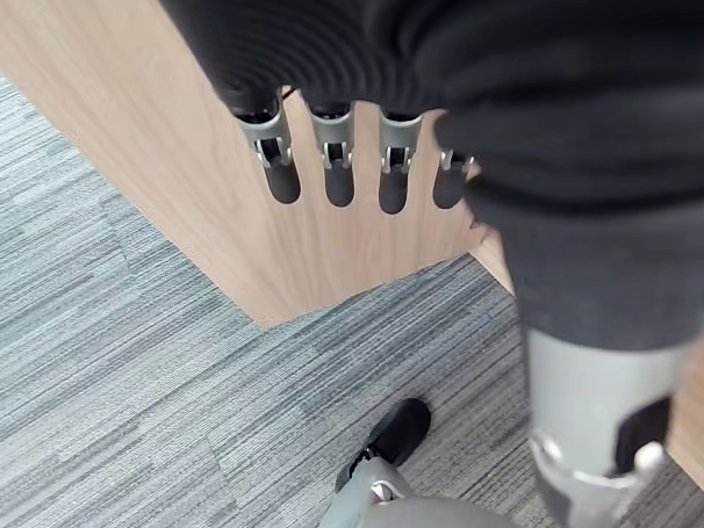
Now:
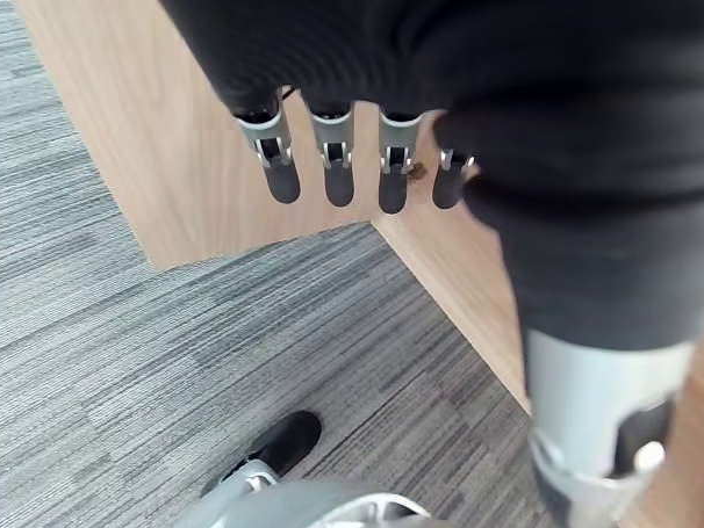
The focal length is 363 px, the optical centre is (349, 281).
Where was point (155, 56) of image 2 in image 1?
[224, 177]
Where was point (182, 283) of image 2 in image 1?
[289, 335]
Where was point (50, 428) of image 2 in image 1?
[191, 474]
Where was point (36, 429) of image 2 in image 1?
[181, 475]
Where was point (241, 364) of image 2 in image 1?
[342, 416]
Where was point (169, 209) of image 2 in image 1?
[263, 284]
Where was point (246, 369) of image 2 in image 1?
[348, 421]
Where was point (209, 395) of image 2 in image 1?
[316, 446]
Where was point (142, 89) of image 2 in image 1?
[220, 203]
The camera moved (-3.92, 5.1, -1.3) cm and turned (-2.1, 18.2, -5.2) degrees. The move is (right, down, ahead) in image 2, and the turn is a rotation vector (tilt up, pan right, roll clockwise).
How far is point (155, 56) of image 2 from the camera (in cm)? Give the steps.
Same point in image 1: (224, 177)
Lens distortion: small
Without the rotation = (224, 177) rotated by (2.1, -18.2, 5.2) degrees = (84, 123)
Disparity in x = 84 - 155 = -71 px
Pixels from centre = 84 - 349 = -265 px
Depth = (focal length * move right - pixels from centre * move ahead) / disparity = (363 * (-3.92) - (-265) * (-1.3)) / (-71) = (-1422.96 - 344.5) / (-71) = -1767.46 / (-71) = 24.9 cm
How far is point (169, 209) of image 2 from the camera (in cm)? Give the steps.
Same point in image 1: (263, 284)
Lens distortion: small
Without the rotation = (263, 284) rotated by (2.1, -18.2, 5.2) degrees = (127, 255)
Disparity in y = 255 - 209 = 46 px
Pixels from centre = 255 - 281 = -26 px
Depth = (focal length * move down - pixels from centre * move ahead) / disparity = (363 * 5.1 - (-26) * (-1.3)) / 46 = (1851.3 - 33.8) / 46 = 1817.5 / 46 = 39.5 cm
